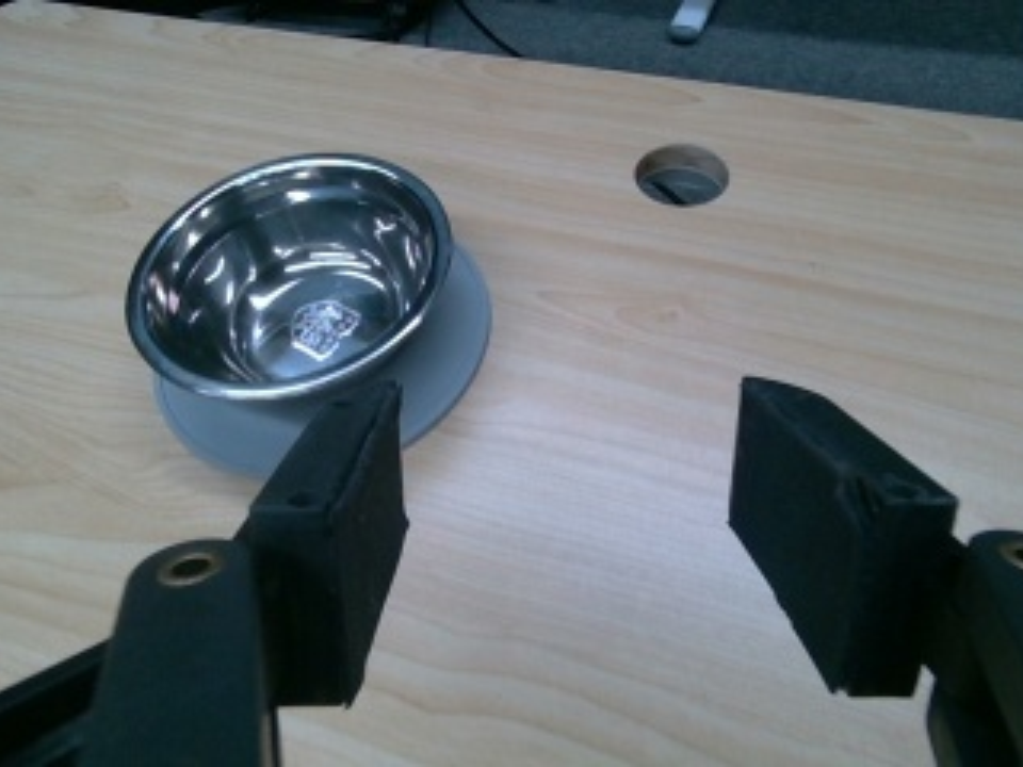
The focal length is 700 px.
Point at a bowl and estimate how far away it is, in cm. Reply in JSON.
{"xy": [292, 270], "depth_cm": 34.1}
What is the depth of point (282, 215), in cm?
33.4
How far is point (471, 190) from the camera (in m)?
0.384
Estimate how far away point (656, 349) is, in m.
0.315
